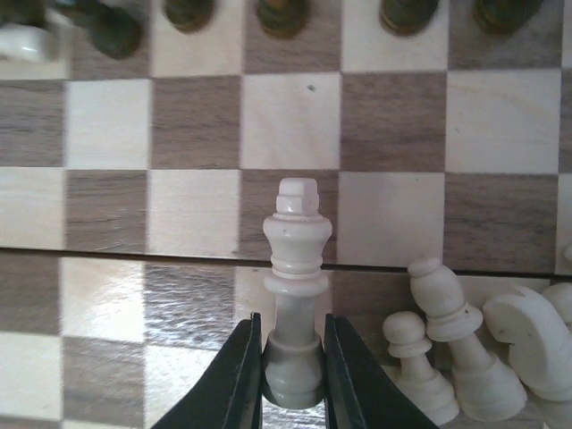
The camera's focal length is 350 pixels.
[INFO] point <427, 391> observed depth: 91 mm.
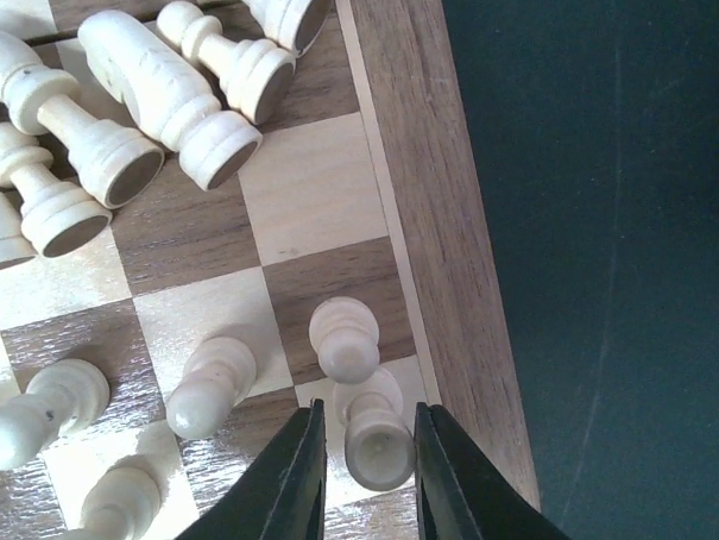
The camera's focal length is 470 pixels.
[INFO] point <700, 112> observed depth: 140 mm.
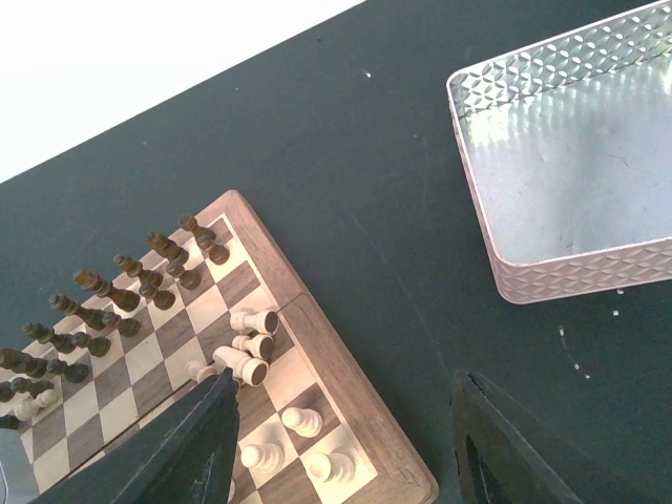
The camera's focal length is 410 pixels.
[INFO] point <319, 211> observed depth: 352 mm.
